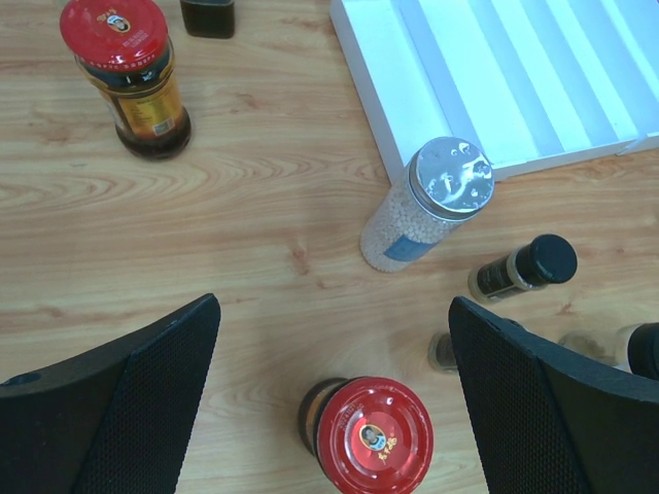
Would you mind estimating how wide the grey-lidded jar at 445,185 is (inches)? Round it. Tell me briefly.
It measures about 2 inches.
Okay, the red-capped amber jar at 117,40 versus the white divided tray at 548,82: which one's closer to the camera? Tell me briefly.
Closer: the red-capped amber jar
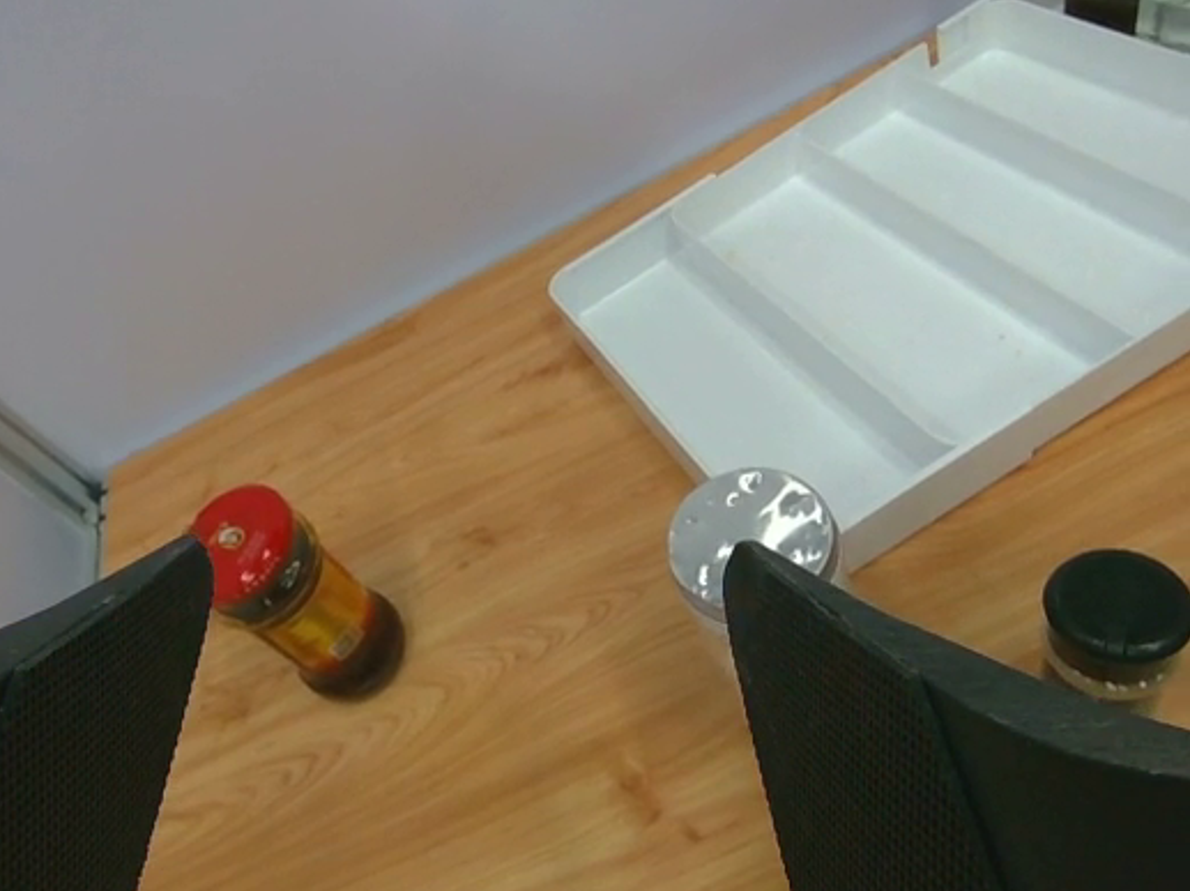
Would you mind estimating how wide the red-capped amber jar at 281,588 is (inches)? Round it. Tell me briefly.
It measures about 2 inches.
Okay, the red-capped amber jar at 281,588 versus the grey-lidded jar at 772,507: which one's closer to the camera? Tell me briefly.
Closer: the grey-lidded jar
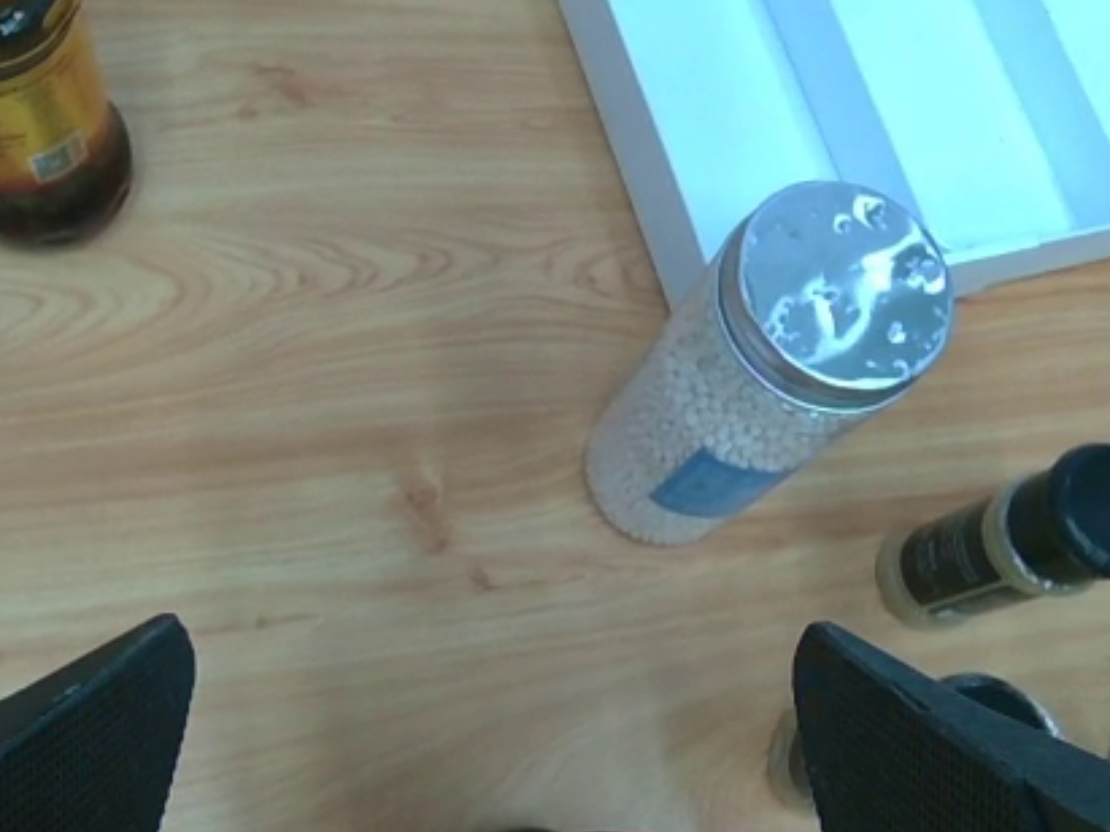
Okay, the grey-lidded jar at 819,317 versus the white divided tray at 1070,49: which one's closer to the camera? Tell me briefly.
Closer: the grey-lidded jar
